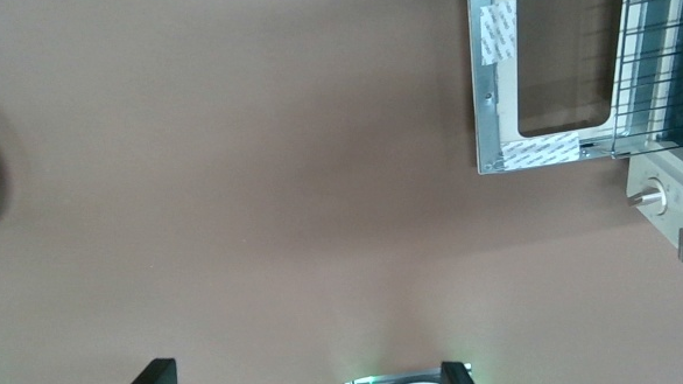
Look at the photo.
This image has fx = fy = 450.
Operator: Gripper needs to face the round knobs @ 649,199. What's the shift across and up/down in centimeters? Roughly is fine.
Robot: right: 30, up: 3
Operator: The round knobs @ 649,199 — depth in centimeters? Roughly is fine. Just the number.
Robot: 42
